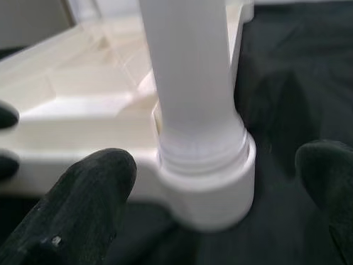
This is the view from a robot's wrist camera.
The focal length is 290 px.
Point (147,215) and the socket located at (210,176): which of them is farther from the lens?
Point (147,215) is further.
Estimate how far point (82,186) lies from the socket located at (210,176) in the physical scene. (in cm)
Roughly 9.0cm in a straight line.
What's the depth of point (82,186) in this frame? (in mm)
71mm from the camera.
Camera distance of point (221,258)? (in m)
Around 0.143m.
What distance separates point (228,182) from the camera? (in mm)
150mm or so.
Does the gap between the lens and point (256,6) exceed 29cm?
yes
